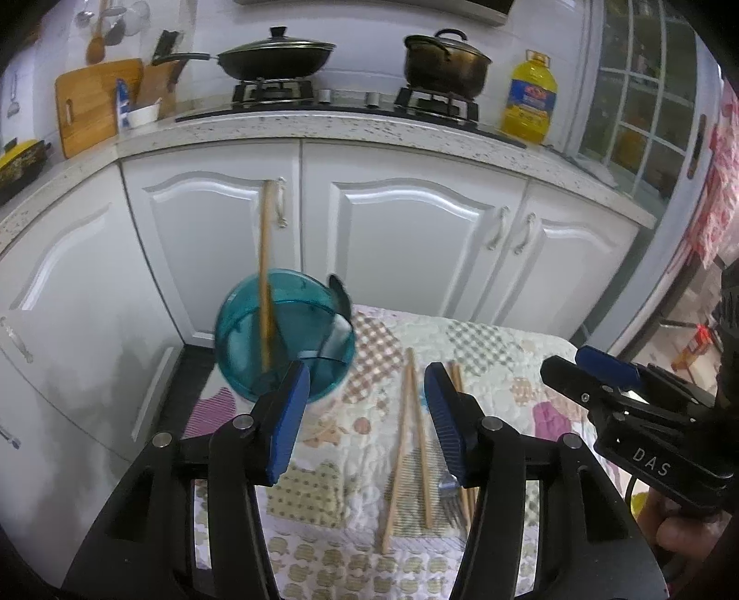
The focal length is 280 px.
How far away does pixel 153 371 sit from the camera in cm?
66.0

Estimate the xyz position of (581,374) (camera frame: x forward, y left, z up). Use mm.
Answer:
(121, -119, -40)

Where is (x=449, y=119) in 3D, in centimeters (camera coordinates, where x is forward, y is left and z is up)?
(57.1, -20.4, 44.4)

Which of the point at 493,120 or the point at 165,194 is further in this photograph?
the point at 493,120

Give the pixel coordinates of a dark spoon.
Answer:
(340, 296)

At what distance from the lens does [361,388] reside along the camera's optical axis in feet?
1.102

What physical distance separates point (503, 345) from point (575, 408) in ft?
0.533

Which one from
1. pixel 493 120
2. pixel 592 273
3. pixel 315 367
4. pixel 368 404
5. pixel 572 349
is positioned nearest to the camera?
pixel 315 367

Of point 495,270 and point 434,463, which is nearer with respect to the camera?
point 434,463

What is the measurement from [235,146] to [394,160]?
0.295 meters

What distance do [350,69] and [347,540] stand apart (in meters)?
1.163

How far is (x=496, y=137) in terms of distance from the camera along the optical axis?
461mm

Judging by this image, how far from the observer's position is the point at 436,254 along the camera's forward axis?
60.0 cm

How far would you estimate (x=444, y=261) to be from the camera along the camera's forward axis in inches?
24.12

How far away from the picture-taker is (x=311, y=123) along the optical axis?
394 millimetres

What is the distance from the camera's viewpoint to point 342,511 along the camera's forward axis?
0.732 ft

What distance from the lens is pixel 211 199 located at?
19.83 inches

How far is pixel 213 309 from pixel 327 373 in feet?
2.132
